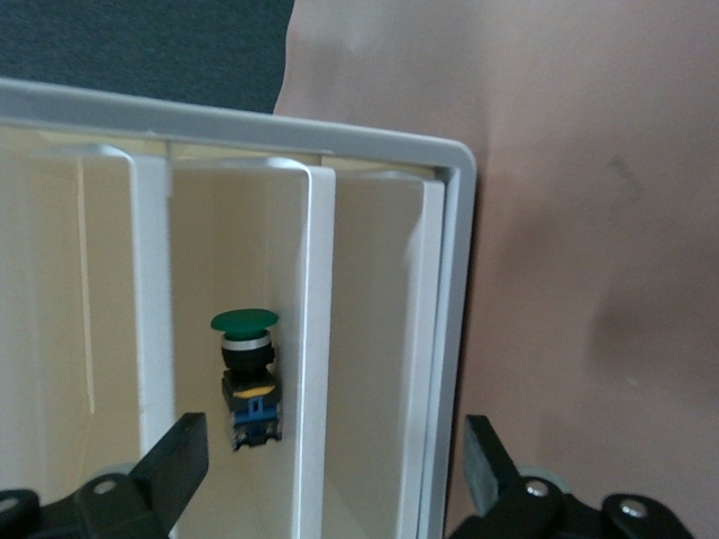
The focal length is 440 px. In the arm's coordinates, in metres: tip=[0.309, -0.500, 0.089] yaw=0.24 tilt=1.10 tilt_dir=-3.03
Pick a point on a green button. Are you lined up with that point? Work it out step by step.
Green button: pixel (247, 376)
Spot straight below the gripper: (516, 404)
Gap right in the image ≈ -0.110 m
Gap up in the image ≈ 0.004 m
Image right, in the arm's axes = (cos(yaw), sin(yaw)) = (cos(0.24), sin(0.24)) = (0.971, 0.238)
Image up, in the arm's axes = (-sin(yaw), cos(yaw)) = (-0.238, 0.971)
Move = gap right × image right + gap up × image up = -0.110 × (0.971, 0.238) + 0.004 × (-0.238, 0.971) = (-0.108, -0.022) m
New position = tip + move = (0.309, -0.500) + (-0.108, -0.022) = (0.201, -0.522) m
Length of the move = √((-0.108)² + (-0.022)²) = 0.110 m
Lined up (within 0.02 m)? 0.110 ≥ 0.02, so no
